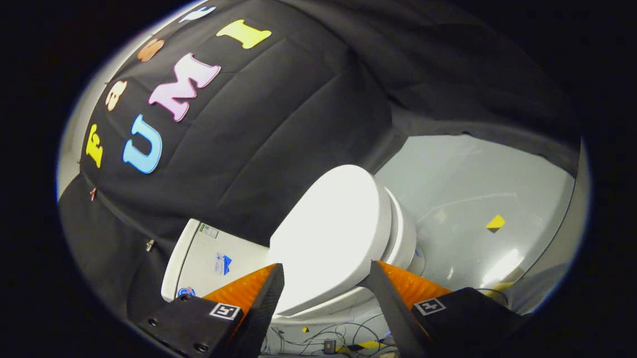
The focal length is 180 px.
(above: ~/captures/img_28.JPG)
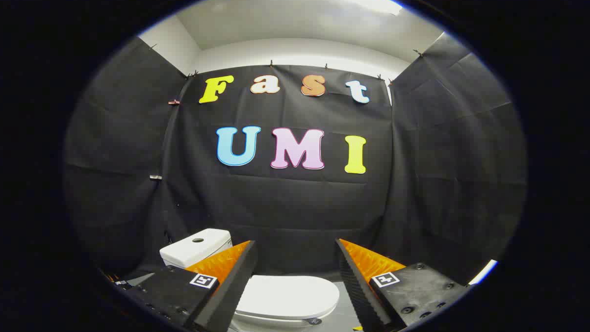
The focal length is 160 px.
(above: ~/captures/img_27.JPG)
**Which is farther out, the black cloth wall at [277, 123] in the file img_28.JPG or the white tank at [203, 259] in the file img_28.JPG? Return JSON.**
{"answer": "black cloth wall"}

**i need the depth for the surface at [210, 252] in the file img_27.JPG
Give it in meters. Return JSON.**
{"answer_m": 0.449}

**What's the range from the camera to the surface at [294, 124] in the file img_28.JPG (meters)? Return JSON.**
{"answer_m": 0.849}

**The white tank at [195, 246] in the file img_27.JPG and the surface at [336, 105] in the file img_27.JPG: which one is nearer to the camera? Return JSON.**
{"answer": "white tank at [195, 246] in the file img_27.JPG"}

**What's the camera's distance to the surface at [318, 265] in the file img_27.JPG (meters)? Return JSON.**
{"answer_m": 0.980}

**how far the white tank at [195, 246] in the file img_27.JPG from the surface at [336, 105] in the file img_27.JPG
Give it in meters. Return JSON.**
{"answer_m": 1.424}

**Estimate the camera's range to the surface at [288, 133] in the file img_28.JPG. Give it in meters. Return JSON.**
{"answer_m": 0.861}

